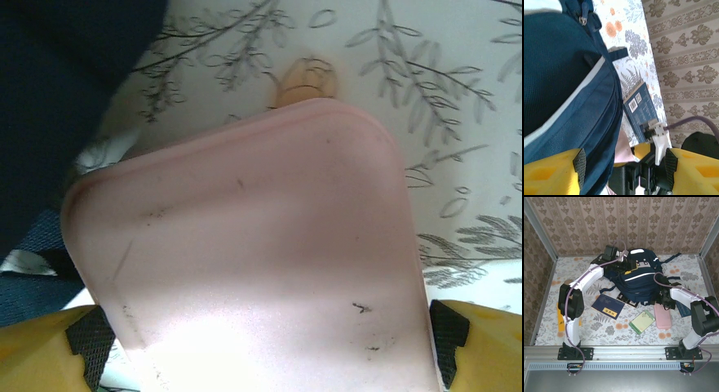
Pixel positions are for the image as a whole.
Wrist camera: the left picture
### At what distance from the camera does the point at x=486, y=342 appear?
6.9 centimetres

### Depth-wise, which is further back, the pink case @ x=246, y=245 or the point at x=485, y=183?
the point at x=485, y=183

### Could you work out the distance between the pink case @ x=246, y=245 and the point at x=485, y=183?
7.8 centimetres

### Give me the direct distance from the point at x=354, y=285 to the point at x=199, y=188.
4.6 centimetres

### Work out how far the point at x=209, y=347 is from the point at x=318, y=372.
3.1 centimetres

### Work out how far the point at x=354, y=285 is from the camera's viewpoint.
8.0 centimetres

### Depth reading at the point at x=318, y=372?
8.9 centimetres

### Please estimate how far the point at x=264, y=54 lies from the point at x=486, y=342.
9.0 centimetres

